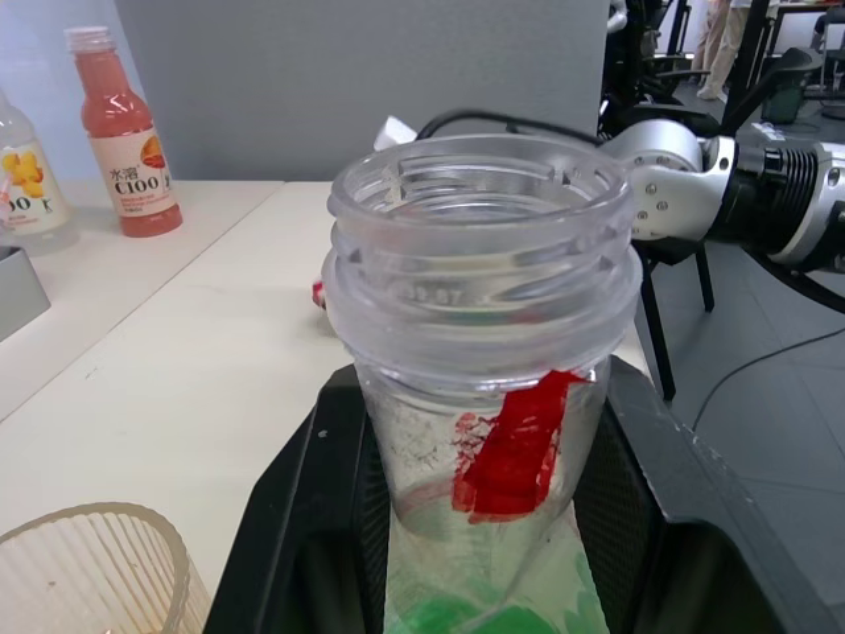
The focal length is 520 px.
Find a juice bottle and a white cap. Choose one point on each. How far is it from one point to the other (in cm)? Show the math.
Juice bottle: at (115, 115), depth ≈ 50.9 cm
White cap: at (83, 38), depth ≈ 48.3 cm
Difference in the image plane ≈ 6.4 cm
Depth difference = 50.9 - 48.3 = 2.6 cm
Distance = √(difference in the image plane² + depth difference²) = √(6.4² + 2.6²) = 6.9 cm
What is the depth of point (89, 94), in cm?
50.3
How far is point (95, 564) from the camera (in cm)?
15.3
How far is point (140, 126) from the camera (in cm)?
52.5
